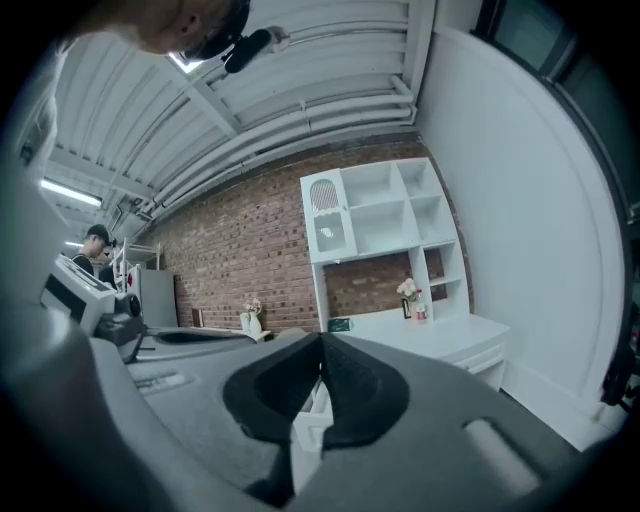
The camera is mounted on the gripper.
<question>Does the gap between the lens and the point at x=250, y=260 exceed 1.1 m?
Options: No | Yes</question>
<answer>Yes</answer>
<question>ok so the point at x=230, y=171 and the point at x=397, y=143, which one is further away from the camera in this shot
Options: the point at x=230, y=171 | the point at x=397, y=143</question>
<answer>the point at x=230, y=171</answer>
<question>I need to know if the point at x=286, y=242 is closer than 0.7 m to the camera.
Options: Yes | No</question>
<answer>No</answer>
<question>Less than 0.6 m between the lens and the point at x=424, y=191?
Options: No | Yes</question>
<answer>No</answer>
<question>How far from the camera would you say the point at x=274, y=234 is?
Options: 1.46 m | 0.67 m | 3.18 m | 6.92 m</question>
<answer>1.46 m</answer>
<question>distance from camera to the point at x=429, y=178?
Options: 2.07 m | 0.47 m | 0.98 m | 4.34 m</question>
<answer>0.98 m</answer>
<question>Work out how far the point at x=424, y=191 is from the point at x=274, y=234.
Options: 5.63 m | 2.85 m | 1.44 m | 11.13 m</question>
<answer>1.44 m</answer>
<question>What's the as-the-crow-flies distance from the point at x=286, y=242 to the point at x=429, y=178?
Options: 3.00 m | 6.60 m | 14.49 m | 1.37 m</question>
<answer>1.37 m</answer>
